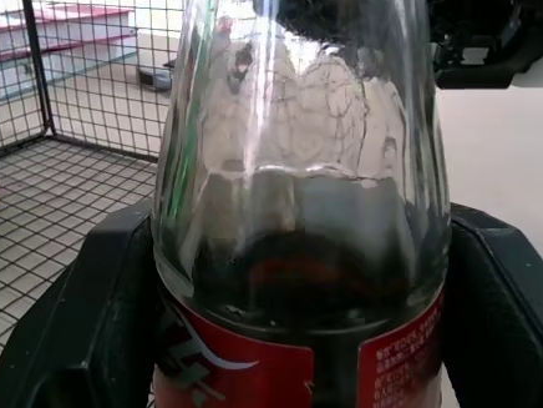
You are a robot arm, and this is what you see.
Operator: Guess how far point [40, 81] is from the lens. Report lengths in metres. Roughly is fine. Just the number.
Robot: 0.36
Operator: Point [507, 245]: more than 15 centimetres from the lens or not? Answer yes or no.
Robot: no
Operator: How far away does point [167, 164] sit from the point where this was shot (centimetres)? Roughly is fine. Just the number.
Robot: 7
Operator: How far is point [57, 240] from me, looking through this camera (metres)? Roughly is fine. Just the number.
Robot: 0.26
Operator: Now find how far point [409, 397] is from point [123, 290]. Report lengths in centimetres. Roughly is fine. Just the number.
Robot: 4
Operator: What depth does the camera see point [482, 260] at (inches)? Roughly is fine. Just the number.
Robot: 3
